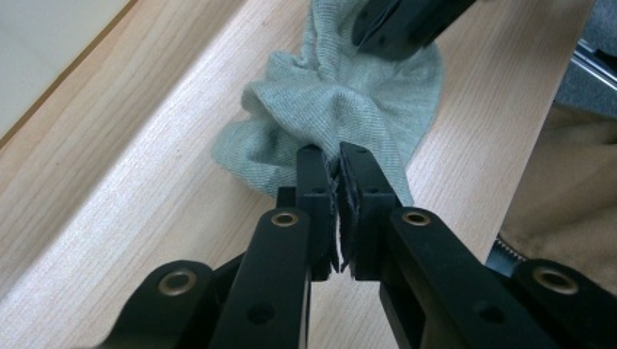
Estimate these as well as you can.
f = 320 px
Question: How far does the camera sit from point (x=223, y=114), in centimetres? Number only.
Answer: 15.3

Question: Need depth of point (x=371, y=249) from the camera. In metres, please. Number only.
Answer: 0.076

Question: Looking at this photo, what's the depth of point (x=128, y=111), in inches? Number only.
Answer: 5.8

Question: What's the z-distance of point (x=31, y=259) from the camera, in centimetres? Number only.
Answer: 12.8

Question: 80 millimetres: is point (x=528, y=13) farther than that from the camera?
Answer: Yep

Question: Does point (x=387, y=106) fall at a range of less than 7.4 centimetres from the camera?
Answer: Nope

